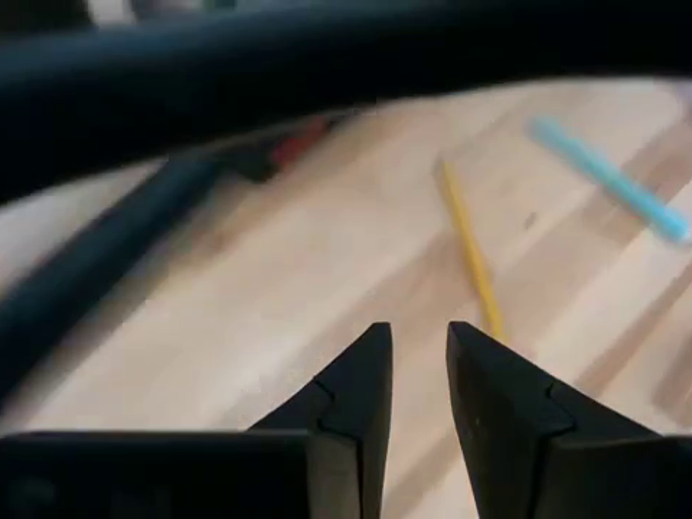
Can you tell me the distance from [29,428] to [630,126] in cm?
45.2

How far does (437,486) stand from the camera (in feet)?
0.769

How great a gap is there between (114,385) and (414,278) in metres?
0.190

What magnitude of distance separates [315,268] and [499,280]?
119 millimetres

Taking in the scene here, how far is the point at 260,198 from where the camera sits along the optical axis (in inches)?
13.52

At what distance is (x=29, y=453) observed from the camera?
3.6 cm

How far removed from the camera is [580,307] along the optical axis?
275mm

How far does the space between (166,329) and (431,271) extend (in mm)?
170

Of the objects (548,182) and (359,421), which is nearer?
(359,421)

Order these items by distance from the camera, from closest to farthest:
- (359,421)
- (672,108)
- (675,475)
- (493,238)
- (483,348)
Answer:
(675,475) → (359,421) → (483,348) → (493,238) → (672,108)

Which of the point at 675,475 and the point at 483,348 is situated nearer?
the point at 675,475

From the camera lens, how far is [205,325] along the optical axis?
0.970 ft

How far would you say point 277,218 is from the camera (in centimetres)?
33.3

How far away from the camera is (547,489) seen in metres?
0.056

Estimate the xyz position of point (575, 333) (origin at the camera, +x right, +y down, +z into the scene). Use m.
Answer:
(0.137, 0.044, 0.268)

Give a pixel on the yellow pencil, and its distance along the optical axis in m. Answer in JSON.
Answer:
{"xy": [472, 267], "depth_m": 0.297}

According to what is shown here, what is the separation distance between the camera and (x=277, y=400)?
0.267m

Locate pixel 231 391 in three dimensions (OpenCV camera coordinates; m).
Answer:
(-0.065, 0.076, 0.272)
